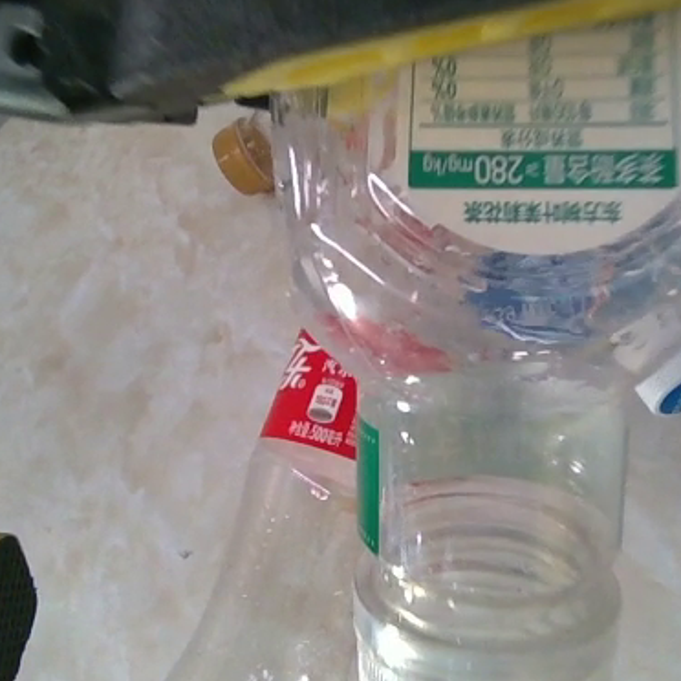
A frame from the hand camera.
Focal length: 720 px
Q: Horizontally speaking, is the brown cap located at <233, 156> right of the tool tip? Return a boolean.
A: False
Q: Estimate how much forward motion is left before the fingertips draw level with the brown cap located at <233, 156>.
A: ~31 cm.
